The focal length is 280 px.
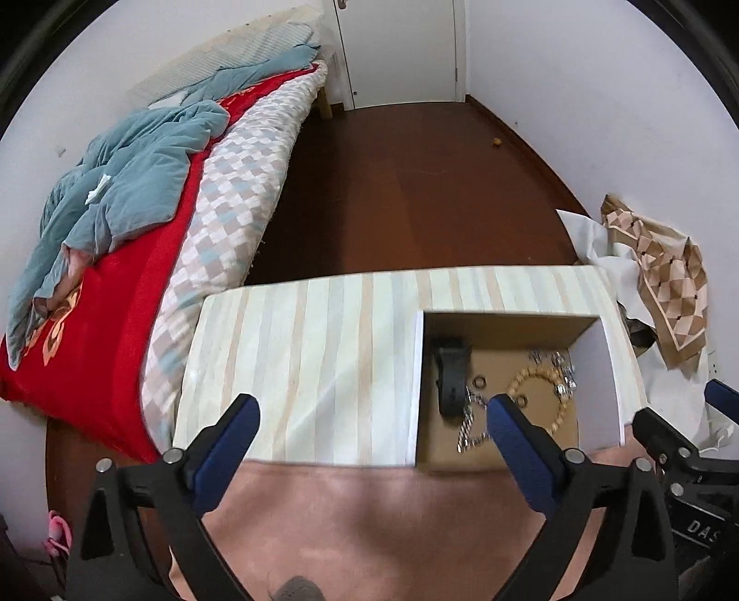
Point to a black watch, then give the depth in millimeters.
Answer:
(451, 375), 213 millimeters

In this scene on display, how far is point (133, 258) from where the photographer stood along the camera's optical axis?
13.81 inches

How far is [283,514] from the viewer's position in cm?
20.7

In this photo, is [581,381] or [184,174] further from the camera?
[184,174]

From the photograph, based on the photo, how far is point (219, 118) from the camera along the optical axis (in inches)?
21.73

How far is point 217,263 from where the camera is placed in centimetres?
37.9

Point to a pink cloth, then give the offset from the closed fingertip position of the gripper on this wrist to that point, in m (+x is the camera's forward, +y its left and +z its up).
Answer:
(370, 509), offset (0.078, 0.001, -0.138)

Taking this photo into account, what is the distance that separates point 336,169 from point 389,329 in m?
1.215

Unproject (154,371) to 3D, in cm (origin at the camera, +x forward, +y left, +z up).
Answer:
(26.5, 26.5, -6.9)

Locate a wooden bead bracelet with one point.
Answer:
(545, 393)

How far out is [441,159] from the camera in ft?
3.989

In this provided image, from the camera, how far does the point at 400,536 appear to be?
0.192 meters

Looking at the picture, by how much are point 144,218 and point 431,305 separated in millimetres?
513

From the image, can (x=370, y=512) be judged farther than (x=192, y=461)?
Yes

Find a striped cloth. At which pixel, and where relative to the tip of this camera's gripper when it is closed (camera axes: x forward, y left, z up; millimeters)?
[314, 361], offset (155, 59, -14)

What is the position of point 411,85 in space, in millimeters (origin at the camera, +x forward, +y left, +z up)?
(1563, -288, 1666)

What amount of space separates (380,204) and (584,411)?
1.030 meters

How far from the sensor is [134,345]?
262 mm

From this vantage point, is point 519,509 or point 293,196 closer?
point 519,509

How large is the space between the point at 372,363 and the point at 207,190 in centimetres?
46.9

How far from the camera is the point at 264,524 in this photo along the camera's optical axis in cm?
20.1
